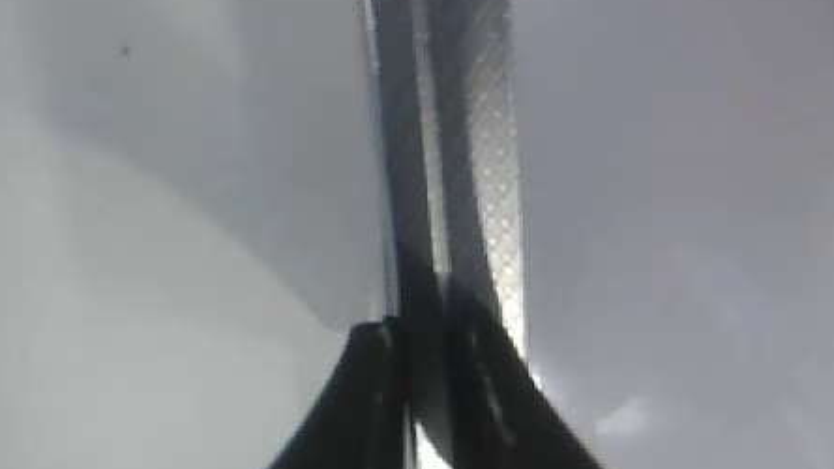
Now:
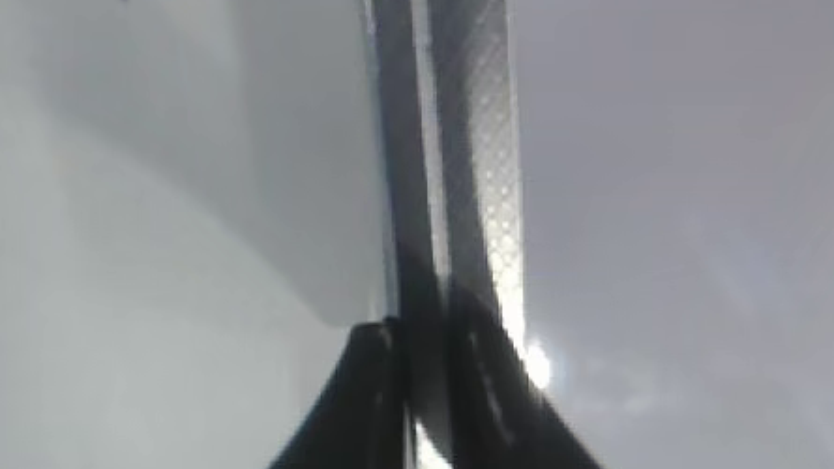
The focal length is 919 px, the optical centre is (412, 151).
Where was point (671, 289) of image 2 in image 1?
[663, 329]
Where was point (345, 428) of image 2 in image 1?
on the gripper
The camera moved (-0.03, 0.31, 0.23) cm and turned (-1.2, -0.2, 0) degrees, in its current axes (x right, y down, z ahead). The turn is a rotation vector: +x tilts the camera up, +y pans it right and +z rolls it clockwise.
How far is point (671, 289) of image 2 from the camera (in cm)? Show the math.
Same point in image 1: (663, 329)
Lens distortion: small
With the camera's turn undone = (663, 329) rotated by (1.2, 0.2, 0) degrees = (665, 309)
Shift in y = 309 - 289 = 20 px
Pixels from centre = 309 - 151 = 158 px
Depth = (focal length * move down - pixels from centre * move ahead) / shift = (919 * 0.31 - 158 * 0.23) / 20 = (284.89 - 36.34) / 20 = 248.55 / 20 = 12.4 cm
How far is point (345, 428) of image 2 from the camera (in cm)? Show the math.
Same point in image 1: it moves with the camera, so can't triangulate
Depth by eye ~ 9.0 cm
